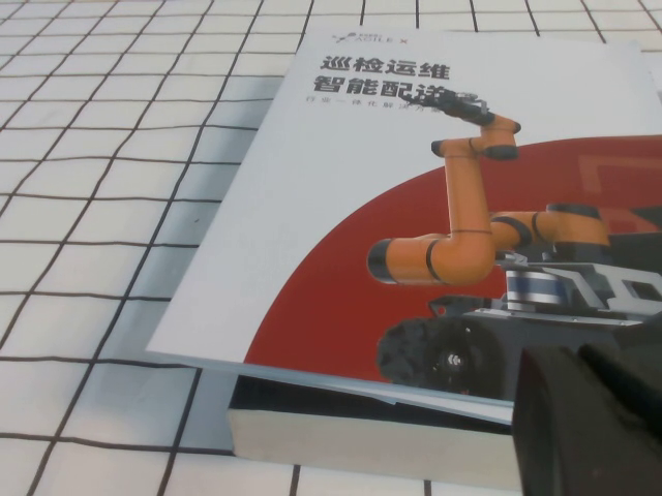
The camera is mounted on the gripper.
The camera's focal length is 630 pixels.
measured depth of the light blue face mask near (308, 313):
No light blue face mask in view.
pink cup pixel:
Not in the image.
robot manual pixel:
(393, 207)
